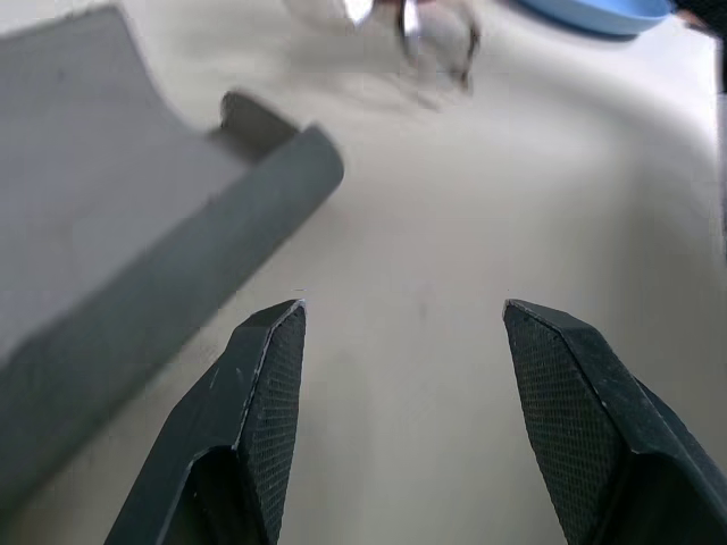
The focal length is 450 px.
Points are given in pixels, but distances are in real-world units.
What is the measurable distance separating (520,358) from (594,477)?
0.03m

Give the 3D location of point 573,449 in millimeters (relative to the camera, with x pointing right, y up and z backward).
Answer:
(33, -27, -69)

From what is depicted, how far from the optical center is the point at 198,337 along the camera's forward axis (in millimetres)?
146

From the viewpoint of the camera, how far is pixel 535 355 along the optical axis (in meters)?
0.09

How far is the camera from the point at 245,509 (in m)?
0.06

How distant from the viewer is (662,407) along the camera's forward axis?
0.06 meters

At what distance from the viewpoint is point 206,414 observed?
6.2cm

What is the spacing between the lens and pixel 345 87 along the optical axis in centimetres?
27.6

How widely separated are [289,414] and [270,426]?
13mm

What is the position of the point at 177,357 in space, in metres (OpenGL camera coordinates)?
(-0.059, -0.026, -0.141)

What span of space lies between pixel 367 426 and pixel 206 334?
61mm

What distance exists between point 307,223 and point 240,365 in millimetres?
130

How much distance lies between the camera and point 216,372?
68mm

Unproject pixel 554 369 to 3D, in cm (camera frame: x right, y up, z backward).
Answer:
(3.3, -1.6, -7.6)

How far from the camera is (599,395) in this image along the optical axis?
0.06 meters

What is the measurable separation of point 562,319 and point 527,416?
0.073 ft

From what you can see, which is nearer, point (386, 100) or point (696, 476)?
point (696, 476)

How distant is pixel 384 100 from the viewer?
0.28 m
